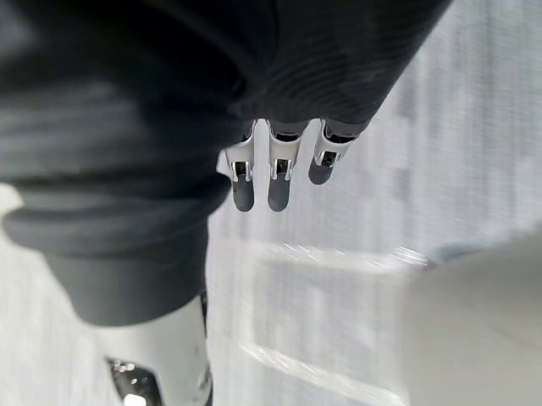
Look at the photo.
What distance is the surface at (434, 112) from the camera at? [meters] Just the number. 0.457
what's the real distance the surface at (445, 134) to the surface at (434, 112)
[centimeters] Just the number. 4.4
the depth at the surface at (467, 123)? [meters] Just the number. 0.432
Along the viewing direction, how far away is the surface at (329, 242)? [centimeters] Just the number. 54.3
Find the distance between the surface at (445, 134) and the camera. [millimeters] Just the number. 447
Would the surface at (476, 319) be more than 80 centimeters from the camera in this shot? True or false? false
